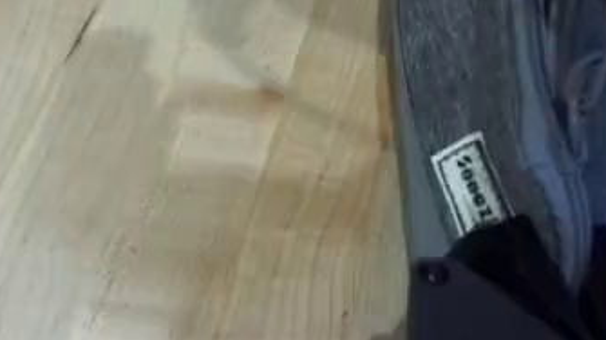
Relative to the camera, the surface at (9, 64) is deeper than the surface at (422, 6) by 3.9 cm.
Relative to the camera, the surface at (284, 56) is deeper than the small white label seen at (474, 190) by 8.1 cm.
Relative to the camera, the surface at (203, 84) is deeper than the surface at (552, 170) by 9.7 cm.
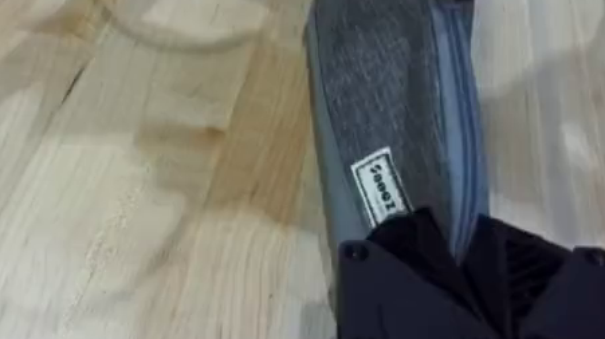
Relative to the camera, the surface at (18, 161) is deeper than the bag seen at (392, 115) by 4.1 cm.
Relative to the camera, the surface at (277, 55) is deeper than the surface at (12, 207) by 7.1 cm.
